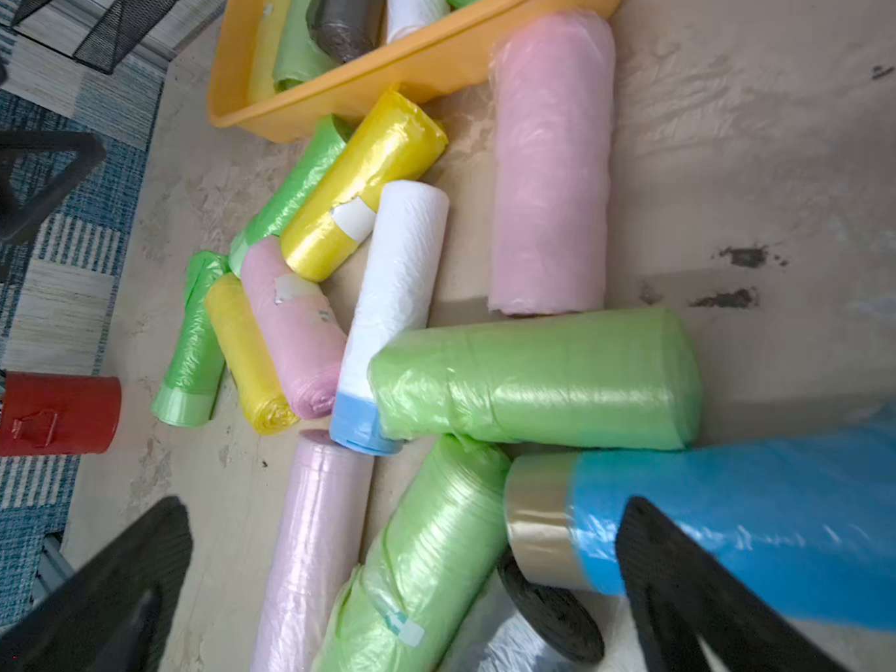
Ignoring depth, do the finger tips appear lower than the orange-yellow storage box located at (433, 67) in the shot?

Yes.

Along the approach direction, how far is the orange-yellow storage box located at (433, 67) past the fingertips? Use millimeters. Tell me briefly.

Something like 218 millimetres.

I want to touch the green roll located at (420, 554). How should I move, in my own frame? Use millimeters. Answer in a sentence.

The fingertips need to go 7 millimetres to the right, 101 millimetres down and 61 millimetres forward.

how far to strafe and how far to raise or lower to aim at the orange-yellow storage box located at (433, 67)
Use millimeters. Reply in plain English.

16 millimetres to the right and 76 millimetres up in the end effector's frame.

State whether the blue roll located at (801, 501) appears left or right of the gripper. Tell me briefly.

Going by the photo, right.

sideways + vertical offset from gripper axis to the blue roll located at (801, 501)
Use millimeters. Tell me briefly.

Go 116 millimetres to the right and 24 millimetres down.

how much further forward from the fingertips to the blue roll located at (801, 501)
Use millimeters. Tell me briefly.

Roughly 26 millimetres.

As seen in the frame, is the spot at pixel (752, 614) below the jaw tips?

Yes.

